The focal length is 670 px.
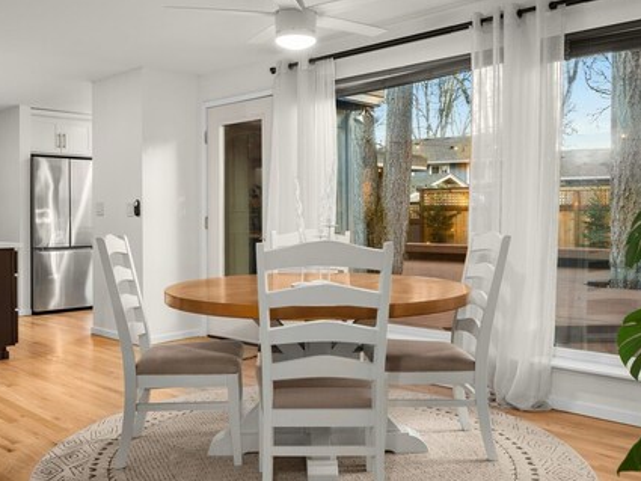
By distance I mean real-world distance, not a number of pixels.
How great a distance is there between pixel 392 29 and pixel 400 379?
2.68 metres

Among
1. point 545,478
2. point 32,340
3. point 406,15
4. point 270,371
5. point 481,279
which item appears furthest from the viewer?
point 32,340

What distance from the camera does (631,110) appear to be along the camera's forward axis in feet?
12.3

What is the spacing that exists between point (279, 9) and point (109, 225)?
3408mm

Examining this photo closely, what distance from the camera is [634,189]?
374 cm

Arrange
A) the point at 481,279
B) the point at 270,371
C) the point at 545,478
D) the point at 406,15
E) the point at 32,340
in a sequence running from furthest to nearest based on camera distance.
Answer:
the point at 32,340 > the point at 406,15 > the point at 481,279 > the point at 545,478 > the point at 270,371

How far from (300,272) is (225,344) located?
0.81 metres

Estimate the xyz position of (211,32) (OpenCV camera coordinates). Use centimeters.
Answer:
(-76, -145, 472)

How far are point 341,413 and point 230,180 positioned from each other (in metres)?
3.88

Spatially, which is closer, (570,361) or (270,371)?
(270,371)

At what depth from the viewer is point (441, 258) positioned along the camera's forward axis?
465 cm

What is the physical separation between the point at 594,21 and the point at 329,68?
73.8 inches

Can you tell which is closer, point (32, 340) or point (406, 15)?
point (406, 15)

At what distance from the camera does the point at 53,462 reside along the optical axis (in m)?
2.96

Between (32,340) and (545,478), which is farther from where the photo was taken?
(32,340)

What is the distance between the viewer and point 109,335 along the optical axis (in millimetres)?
6100

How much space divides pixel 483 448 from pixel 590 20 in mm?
2358

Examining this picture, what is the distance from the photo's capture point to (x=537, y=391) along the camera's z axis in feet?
12.5

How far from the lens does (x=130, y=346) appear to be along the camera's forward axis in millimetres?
2882

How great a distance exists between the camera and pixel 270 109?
5542 mm

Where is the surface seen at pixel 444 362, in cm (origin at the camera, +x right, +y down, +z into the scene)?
(53, 52, 287)

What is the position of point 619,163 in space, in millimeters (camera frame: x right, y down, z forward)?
(1654, -425, 3787)

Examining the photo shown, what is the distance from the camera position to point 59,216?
24.6 feet
